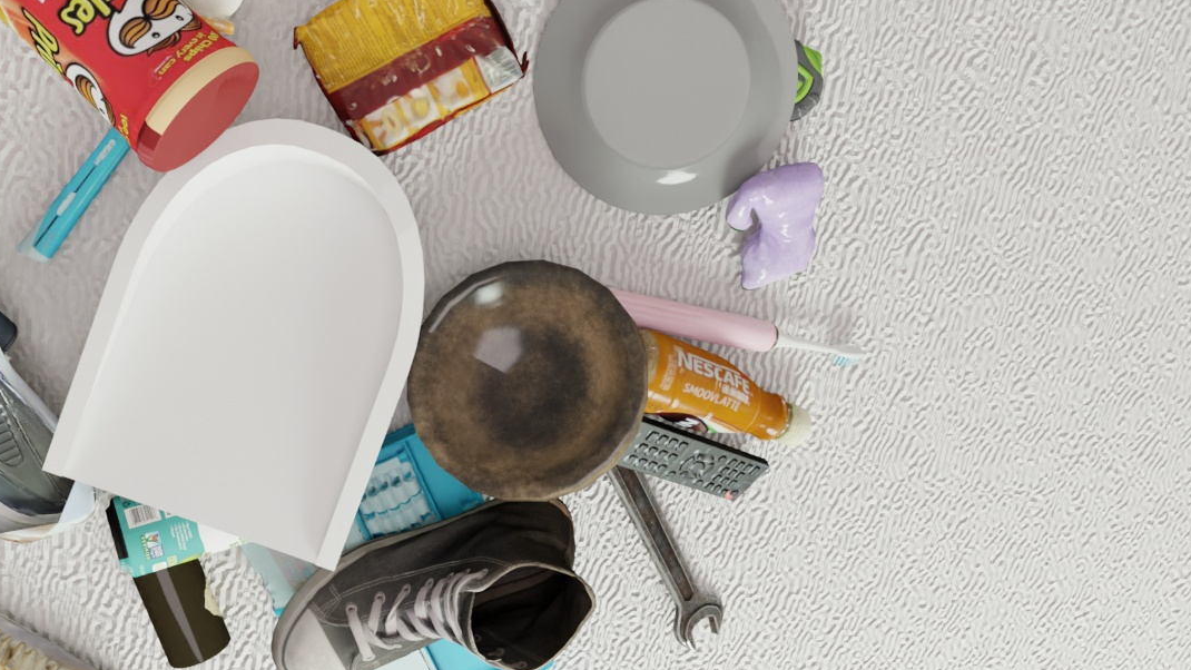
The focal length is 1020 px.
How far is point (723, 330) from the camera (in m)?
0.756
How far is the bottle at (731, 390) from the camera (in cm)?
76.7
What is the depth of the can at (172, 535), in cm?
68.5
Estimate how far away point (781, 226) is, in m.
0.715
